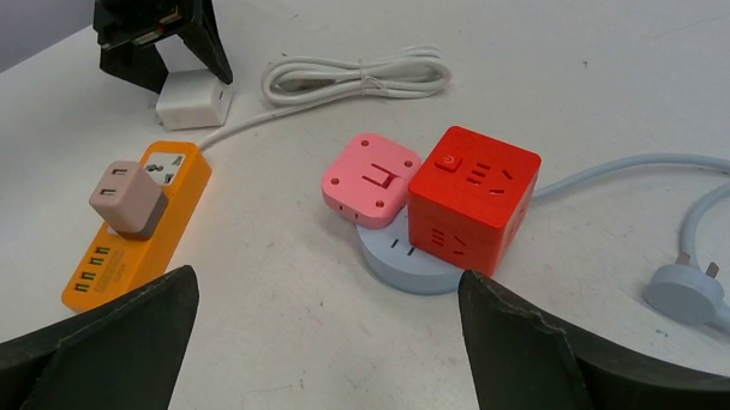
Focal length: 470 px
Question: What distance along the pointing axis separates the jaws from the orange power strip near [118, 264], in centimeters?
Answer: Approx. 11.3 cm.

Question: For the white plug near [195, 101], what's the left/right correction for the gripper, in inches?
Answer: Approximately 5.4 in left.

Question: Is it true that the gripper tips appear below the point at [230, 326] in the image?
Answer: No.

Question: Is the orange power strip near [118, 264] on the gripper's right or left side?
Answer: Left, that's it.

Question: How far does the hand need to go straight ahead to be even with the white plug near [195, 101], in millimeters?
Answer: 285 mm.

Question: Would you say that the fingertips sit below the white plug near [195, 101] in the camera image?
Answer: Yes.

